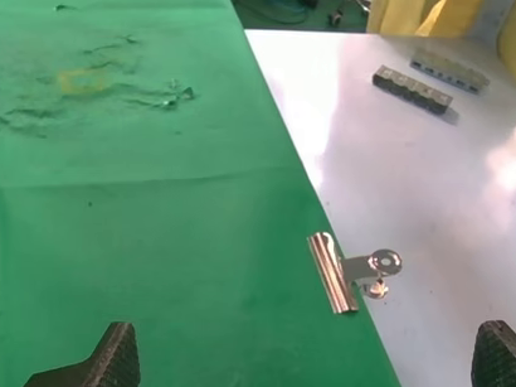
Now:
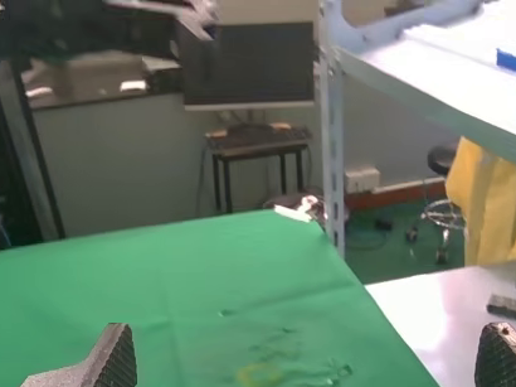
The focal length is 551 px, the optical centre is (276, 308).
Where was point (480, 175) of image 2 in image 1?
out of view
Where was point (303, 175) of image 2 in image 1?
out of view
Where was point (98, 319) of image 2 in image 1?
out of view
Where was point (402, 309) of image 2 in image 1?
[282, 62]
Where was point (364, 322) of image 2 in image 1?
[224, 49]
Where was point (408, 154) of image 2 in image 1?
out of view
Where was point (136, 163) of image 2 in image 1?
out of view
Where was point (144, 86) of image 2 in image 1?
out of view
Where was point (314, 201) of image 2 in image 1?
out of view
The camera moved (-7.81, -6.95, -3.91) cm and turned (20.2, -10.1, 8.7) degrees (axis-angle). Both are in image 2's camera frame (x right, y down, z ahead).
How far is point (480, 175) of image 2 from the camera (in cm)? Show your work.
Match in image 1: out of view, so can't triangulate
Depth by eye ≈ 86.2 cm
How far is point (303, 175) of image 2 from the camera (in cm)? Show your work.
Match in image 1: out of view, so can't triangulate
Depth by eye ≈ 249.4 cm
